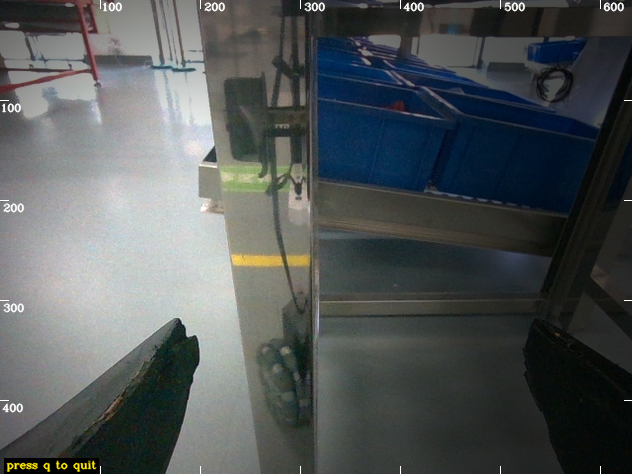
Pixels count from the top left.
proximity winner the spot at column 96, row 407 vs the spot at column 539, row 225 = spot at column 96, row 407
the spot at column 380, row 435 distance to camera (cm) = 69.2
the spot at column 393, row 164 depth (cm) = 84.0
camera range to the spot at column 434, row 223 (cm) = 86.2
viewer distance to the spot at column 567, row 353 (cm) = 8.4
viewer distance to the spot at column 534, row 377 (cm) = 9.7
